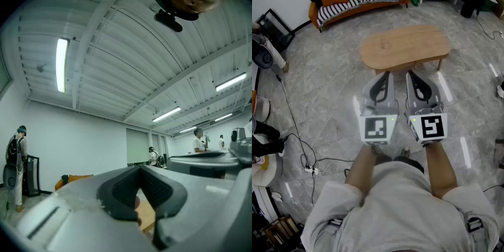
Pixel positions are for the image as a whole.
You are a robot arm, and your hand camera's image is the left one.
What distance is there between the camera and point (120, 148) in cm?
256.6

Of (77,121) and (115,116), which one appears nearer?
(77,121)

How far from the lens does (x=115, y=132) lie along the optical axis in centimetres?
271.4

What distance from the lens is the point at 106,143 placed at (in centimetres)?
239.1

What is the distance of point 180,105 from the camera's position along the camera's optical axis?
6.739 feet

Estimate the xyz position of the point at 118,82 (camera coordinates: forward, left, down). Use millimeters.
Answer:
(1544, 189, -965)

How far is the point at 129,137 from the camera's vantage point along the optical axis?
3.058 metres

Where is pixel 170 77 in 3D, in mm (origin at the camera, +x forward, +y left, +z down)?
(1274, -922, -1082)

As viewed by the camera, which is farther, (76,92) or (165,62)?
(76,92)

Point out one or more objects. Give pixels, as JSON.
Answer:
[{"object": "wooden table", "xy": [146, 216]}]

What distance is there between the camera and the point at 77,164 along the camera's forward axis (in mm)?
1747

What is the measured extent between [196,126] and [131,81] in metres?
4.154

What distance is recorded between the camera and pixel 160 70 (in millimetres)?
1191

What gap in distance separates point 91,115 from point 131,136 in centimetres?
177.3

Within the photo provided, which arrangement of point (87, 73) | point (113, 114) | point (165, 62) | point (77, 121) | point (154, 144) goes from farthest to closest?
point (154, 144) > point (113, 114) > point (77, 121) > point (87, 73) > point (165, 62)

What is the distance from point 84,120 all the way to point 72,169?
1491 mm

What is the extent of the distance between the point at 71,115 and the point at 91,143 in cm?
110.8

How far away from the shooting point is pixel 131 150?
9.336ft
